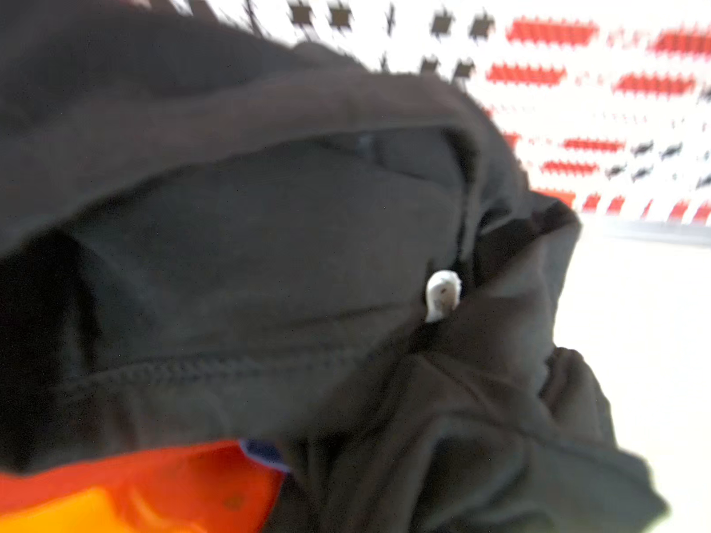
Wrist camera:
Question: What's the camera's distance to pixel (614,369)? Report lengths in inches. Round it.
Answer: 12 in

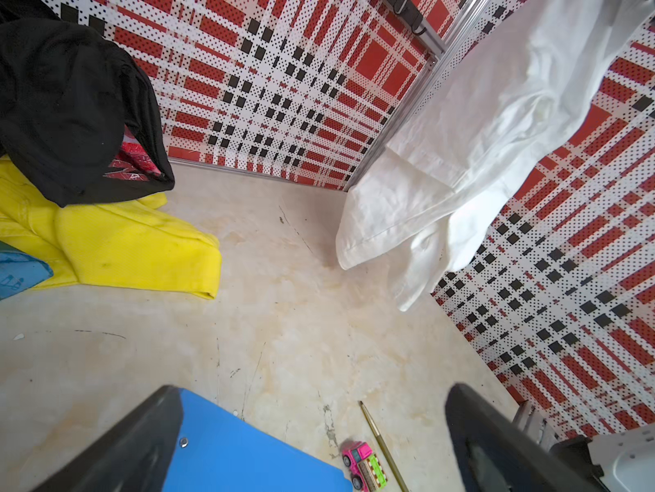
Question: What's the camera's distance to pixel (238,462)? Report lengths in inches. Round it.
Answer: 11 in

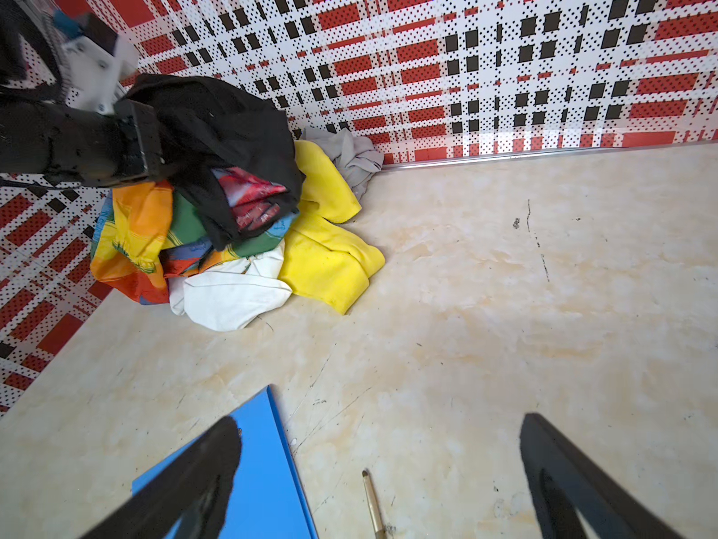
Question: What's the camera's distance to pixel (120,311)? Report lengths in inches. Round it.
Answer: 23 in

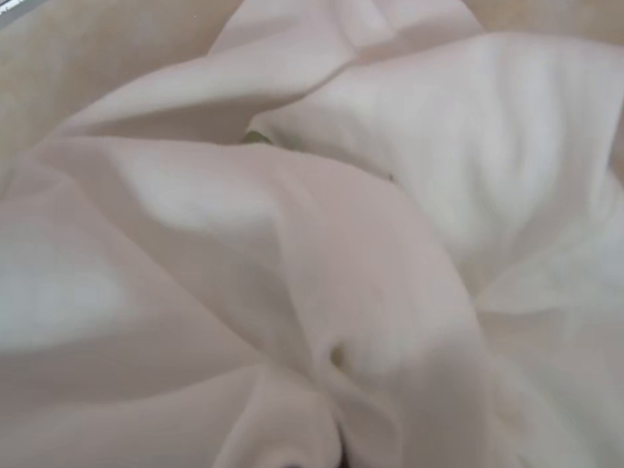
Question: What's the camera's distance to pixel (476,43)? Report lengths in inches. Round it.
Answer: 4 in

